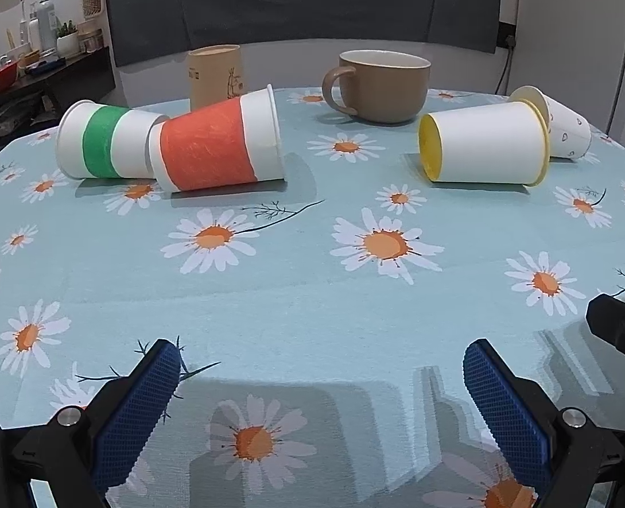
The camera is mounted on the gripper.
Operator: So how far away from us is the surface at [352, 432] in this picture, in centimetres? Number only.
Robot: 12.3
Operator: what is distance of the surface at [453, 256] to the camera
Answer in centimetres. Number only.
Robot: 19.7
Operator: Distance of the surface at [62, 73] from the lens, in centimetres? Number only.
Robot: 57.6
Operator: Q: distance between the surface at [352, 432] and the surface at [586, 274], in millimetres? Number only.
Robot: 183
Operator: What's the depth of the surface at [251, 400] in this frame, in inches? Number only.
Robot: 5.2
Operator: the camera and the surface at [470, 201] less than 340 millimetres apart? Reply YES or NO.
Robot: YES
